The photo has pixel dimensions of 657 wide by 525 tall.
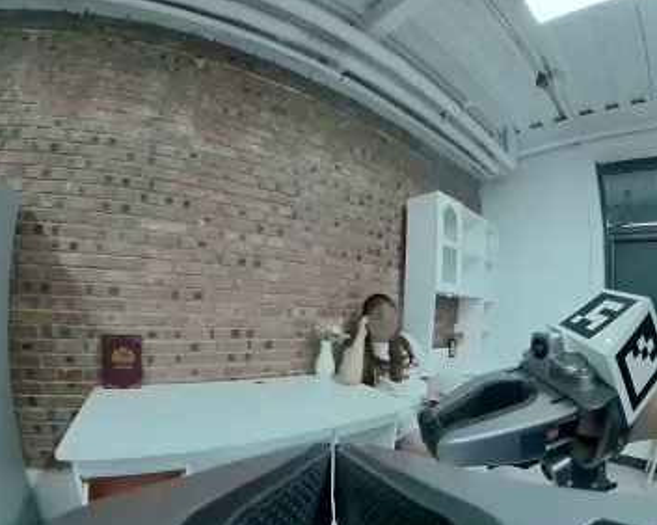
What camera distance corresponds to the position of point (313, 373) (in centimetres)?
152.3

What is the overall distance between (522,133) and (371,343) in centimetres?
274.5

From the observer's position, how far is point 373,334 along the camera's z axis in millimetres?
1387

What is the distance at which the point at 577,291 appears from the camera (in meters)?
1.959

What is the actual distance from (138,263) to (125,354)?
390 mm

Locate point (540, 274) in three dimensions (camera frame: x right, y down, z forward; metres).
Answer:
(1.922, 0.051, 2.223)

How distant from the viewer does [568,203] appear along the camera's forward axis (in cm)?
215.7

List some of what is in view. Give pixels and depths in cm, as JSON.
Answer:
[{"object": "table", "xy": [229, 414], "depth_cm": 86.1}]

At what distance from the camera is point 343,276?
1703mm

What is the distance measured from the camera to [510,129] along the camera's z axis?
8.205ft

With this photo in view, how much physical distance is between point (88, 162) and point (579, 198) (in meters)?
3.464

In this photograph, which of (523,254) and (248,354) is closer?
(248,354)

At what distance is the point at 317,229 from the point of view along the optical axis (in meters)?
1.628

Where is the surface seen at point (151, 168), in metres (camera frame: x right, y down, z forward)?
(-0.790, -0.447, 1.154)

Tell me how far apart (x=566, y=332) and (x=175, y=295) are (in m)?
1.314

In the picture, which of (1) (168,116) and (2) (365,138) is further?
(2) (365,138)

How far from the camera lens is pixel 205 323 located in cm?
122.0

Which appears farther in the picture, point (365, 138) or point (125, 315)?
point (365, 138)
